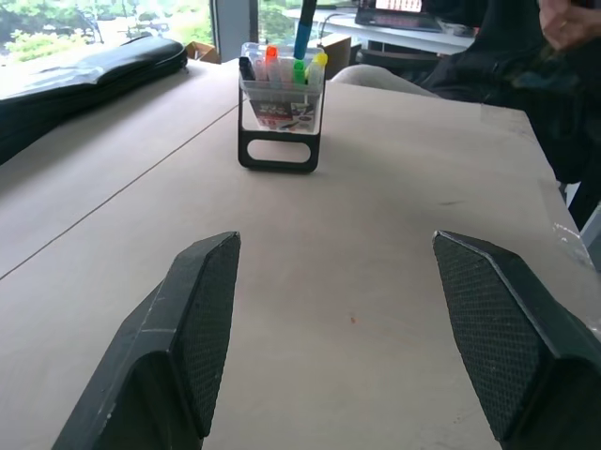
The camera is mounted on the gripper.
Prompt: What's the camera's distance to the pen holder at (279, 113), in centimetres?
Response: 32.6 centimetres.

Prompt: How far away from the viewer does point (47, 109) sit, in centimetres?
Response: 37.0 centimetres.

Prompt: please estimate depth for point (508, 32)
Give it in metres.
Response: 0.821 metres.

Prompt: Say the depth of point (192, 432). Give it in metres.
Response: 0.067 metres.

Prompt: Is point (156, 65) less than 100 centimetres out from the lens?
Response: Yes.

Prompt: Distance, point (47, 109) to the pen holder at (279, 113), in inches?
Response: 9.5 inches.

